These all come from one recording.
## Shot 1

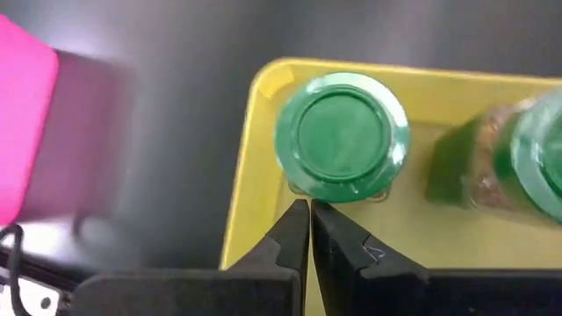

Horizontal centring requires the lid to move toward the left.
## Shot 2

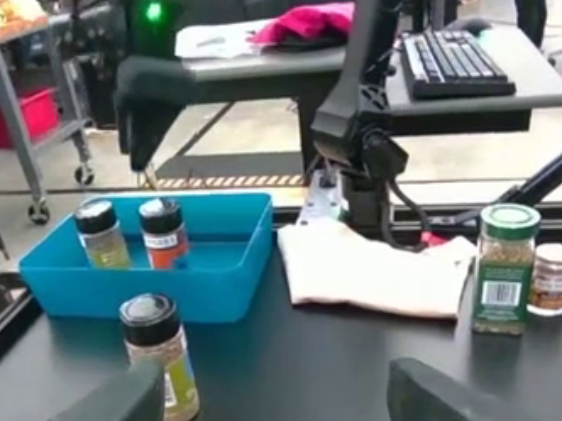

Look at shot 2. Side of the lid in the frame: left.
